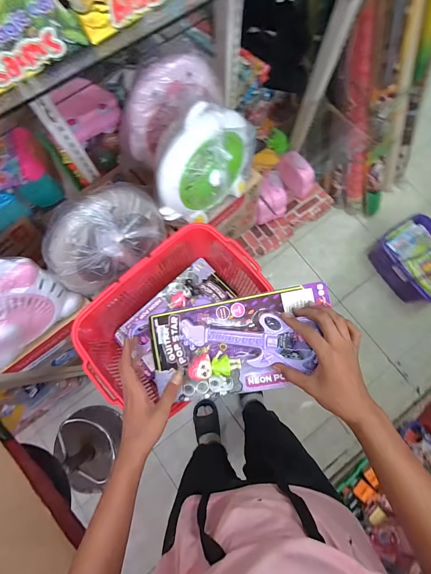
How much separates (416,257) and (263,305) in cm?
122.0

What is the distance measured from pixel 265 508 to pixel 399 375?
1264 millimetres

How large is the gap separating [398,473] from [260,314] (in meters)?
0.266

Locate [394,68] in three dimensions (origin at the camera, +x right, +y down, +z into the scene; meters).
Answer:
(0.620, -0.754, 0.987)

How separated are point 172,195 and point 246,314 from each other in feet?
1.039

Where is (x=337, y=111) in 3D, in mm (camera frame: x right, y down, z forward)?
(511, -738, 1198)

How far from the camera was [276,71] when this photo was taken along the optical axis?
130.2cm

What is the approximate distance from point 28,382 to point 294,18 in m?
1.712

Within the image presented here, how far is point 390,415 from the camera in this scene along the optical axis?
1373mm

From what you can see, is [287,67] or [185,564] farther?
[287,67]

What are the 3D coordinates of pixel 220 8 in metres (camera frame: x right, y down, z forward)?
(0.012, -0.640, 0.656)

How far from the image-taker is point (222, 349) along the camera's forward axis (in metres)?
0.495

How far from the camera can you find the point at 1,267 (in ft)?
1.632

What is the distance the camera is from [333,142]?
52.33 inches

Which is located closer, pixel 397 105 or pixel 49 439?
pixel 397 105

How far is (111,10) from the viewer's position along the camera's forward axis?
0.865 ft

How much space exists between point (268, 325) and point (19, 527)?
2.035ft

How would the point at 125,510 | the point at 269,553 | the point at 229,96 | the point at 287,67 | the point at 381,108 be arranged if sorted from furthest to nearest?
the point at 287,67, the point at 381,108, the point at 229,96, the point at 125,510, the point at 269,553

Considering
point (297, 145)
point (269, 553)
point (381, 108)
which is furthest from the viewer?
point (297, 145)

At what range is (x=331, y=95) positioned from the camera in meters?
1.166

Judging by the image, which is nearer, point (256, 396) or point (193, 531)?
point (193, 531)

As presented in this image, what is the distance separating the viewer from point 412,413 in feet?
4.209

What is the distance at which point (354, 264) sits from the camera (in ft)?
5.065
